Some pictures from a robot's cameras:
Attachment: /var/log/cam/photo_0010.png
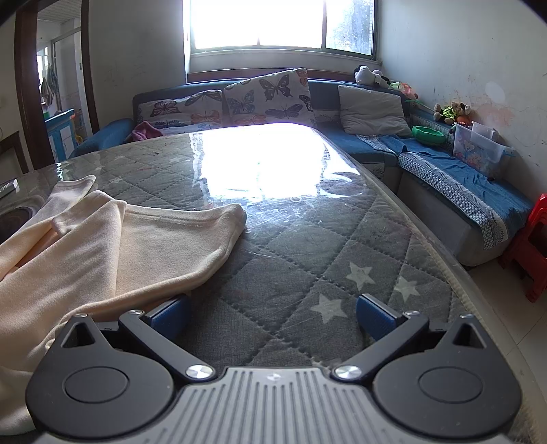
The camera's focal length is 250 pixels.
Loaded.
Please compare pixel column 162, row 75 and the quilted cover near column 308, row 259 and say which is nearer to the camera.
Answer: quilted cover near column 308, row 259
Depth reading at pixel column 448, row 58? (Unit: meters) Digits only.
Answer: 1.35
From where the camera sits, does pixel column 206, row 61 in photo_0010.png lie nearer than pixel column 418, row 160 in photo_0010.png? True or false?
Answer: false
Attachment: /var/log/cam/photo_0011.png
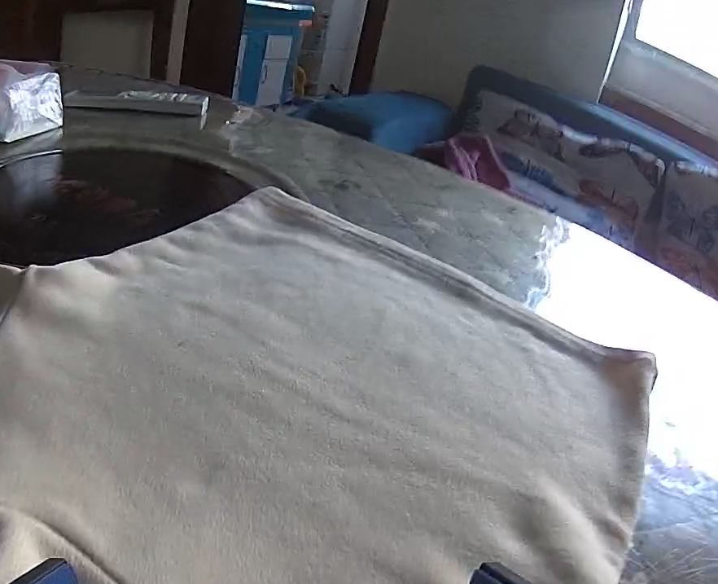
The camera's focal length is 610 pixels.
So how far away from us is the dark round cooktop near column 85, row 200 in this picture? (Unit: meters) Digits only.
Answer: 0.39
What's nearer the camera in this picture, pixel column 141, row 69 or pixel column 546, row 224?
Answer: pixel column 546, row 224
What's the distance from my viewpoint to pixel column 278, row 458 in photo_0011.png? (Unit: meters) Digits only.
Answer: 0.21
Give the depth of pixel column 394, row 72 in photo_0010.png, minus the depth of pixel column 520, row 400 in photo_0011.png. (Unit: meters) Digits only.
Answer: 1.84
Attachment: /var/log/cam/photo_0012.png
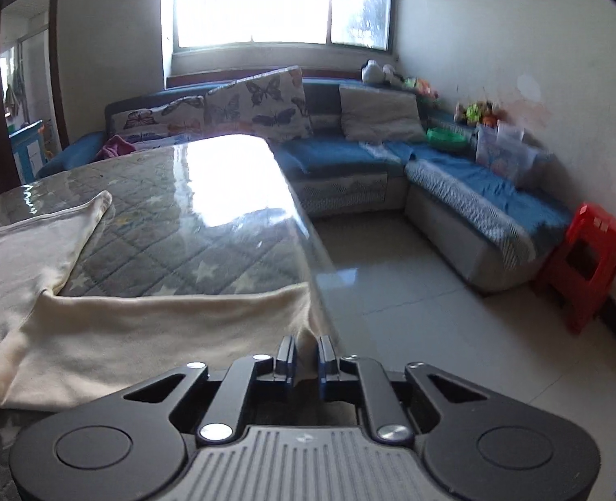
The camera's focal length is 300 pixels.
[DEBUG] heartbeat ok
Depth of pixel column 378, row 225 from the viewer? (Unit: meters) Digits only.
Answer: 1.68
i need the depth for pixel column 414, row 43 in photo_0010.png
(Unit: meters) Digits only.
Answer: 1.66
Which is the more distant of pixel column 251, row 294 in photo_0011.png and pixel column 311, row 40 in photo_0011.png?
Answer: pixel column 311, row 40 in photo_0011.png
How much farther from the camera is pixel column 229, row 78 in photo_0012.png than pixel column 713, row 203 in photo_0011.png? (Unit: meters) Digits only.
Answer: 0.40
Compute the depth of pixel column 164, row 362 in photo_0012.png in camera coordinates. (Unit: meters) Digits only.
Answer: 0.17
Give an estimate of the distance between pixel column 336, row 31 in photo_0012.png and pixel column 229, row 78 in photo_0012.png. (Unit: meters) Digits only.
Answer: 1.23
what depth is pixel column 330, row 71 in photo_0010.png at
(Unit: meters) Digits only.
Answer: 2.07
